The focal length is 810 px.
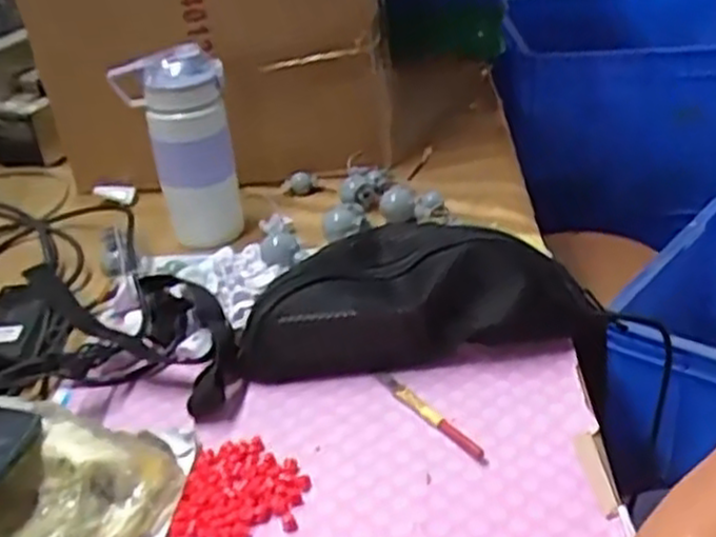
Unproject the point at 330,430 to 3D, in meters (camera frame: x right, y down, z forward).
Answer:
(-0.020, 0.115, 0.581)

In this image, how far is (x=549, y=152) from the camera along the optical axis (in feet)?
4.656

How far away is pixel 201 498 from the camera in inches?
20.89

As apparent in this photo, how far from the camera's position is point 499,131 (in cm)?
114.6

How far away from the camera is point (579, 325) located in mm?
630

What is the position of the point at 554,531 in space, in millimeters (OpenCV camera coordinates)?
(117, 157, 477)

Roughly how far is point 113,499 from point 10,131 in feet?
3.294

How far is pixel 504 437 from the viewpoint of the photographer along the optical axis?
1.835 ft

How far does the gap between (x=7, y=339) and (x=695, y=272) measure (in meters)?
0.967

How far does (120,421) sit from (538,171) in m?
0.946

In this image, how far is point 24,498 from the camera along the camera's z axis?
51.9cm

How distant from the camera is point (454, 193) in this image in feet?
2.990

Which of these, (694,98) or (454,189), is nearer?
(454,189)

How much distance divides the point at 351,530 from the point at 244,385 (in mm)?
182

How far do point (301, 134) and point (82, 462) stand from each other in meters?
0.569

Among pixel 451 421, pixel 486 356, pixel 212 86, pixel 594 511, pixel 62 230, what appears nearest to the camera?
pixel 594 511

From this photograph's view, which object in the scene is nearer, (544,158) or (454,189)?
(454,189)

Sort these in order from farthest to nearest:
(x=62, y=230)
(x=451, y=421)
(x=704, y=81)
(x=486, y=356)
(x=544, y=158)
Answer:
(x=704, y=81), (x=544, y=158), (x=62, y=230), (x=486, y=356), (x=451, y=421)

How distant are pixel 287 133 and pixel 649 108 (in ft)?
2.763

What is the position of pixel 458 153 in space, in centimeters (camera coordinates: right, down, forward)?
(13.3, -15.2, 106.4)

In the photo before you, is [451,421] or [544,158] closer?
[451,421]

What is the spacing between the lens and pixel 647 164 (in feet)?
4.948

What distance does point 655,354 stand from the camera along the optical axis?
90.1cm
